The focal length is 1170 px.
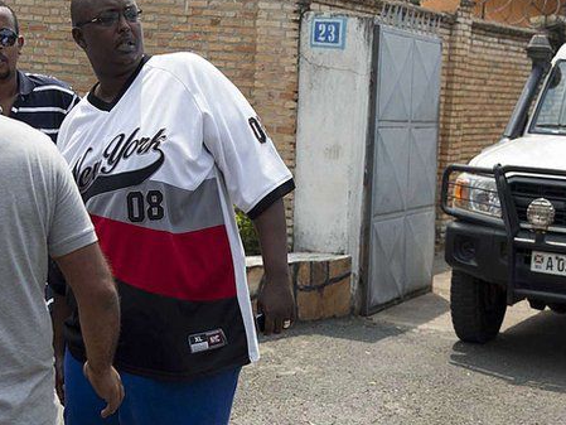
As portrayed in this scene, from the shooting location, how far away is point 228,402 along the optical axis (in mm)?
3438

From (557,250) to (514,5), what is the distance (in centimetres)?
1061

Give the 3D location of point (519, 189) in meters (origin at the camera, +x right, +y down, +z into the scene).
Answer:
(1.54, -0.15, 7.72)

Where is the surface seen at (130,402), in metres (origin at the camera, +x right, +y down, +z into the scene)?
(-0.44, 0.54, 3.34)

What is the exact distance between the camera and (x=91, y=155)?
341cm

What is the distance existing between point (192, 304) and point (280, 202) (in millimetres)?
388

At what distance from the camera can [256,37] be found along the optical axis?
32.5 feet

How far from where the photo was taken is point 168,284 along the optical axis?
3299mm

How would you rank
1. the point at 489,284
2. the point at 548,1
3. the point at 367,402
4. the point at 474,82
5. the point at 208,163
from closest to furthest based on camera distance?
the point at 208,163 < the point at 367,402 < the point at 489,284 < the point at 474,82 < the point at 548,1

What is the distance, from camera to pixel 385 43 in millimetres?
9007

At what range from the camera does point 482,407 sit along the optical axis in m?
6.84

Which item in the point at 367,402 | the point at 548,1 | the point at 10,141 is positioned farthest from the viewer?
the point at 548,1

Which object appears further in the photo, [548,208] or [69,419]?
[548,208]

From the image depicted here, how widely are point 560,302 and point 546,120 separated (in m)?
1.75

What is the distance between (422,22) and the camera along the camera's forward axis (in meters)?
11.5

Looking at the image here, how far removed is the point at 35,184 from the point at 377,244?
22.2ft

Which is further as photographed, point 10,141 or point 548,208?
point 548,208

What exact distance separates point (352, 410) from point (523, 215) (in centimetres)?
194

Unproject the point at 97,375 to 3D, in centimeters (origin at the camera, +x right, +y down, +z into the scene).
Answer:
(-46, 40, 287)

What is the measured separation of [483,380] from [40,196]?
17.5 ft

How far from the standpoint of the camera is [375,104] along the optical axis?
354 inches

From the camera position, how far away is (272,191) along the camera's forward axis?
3344mm

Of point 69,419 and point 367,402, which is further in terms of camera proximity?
point 367,402
